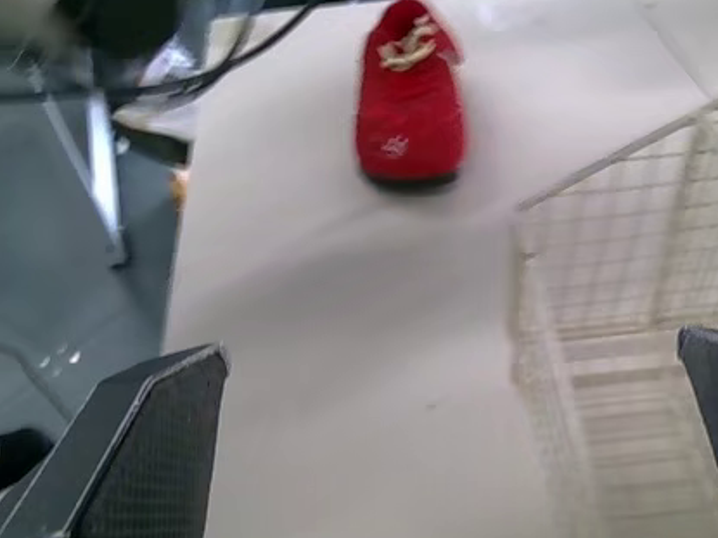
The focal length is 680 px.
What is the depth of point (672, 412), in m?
0.325
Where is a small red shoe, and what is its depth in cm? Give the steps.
Pixel: (410, 132)
Edge pixels: (360, 90), (457, 90)
Apparent size = 457 - 360 = 97 px
Physical size ~ 6.5 cm
Distance = focal length * physical size / apparent size = 680 * 6.5 / 97 = 45.6 cm
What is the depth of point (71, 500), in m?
0.062
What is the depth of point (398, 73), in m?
0.456
